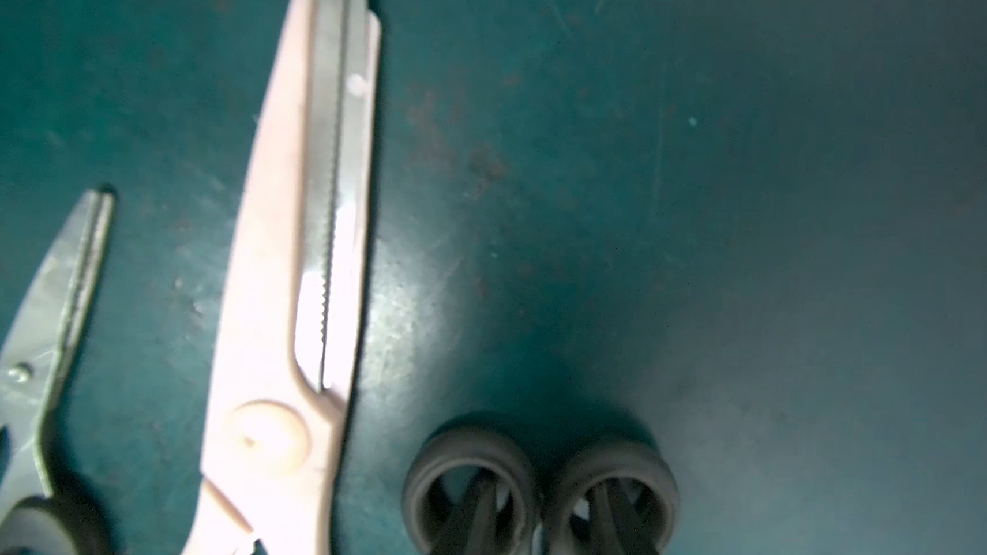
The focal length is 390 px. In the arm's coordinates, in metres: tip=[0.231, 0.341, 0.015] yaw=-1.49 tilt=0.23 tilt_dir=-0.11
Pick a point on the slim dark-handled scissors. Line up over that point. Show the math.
Slim dark-handled scissors: at (470, 436)
Spot straight below the gripper: (542, 509)
Offset right in the image ≈ -0.017 m
Offset up in the image ≈ 0.019 m
Image right, in the arm's axes = (cos(yaw), sin(yaw)) = (cos(-1.49), sin(-1.49)) = (0.081, -0.997)
Image up, in the arm's axes = (-sin(yaw), cos(yaw)) = (0.997, 0.081)
Move = offset right × image right + offset up × image up = -0.017 × (0.081, -0.997) + 0.019 × (0.997, 0.081) = (0.018, 0.018) m
New position = tip + move = (0.231, 0.341) + (0.018, 0.018) = (0.249, 0.359) m
Distance to move = √(0.018² + 0.018²) = 0.025 m
Lined up before the move (within 0.02 m)? 0.025 ≥ 0.02, so no
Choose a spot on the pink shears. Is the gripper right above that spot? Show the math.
Pink shears: at (280, 277)
Spot straight below the gripper: (542, 509)
Offset right in the image ≈ -0.055 m
Offset up in the image ≈ 0.055 m
Image right, in the arm's axes = (cos(yaw), sin(yaw)) = (cos(-1.49), sin(-1.49)) = (0.081, -0.997)
Image up, in the arm's axes = (-sin(yaw), cos(yaw)) = (0.997, 0.081)
Move = offset right × image right + offset up × image up = -0.055 × (0.081, -0.997) + 0.055 × (0.997, 0.081) = (0.050, 0.059) m
New position = tip + move = (0.231, 0.341) + (0.050, 0.059) = (0.281, 0.400) m
Distance to move = √(0.050² + 0.059²) = 0.077 m
Lined up (within 0.02 m)? 0.077 ≥ 0.02, so no
